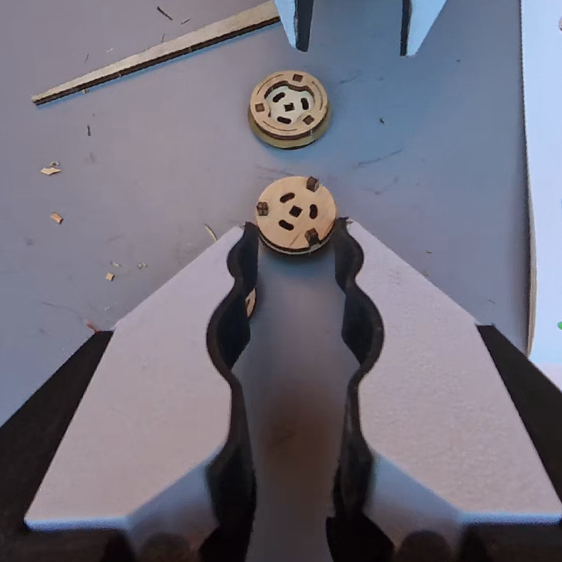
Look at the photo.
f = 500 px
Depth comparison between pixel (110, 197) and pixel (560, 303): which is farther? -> Pixel (110, 197)
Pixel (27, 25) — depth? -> 196 mm
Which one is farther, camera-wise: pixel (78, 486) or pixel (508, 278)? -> Pixel (508, 278)
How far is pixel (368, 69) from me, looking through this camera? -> 179 mm
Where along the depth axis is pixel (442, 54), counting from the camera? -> 178 mm
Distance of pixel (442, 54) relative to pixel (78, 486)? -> 177 mm
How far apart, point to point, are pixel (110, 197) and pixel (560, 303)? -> 147 mm
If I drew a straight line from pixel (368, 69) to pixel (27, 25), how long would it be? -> 132 mm
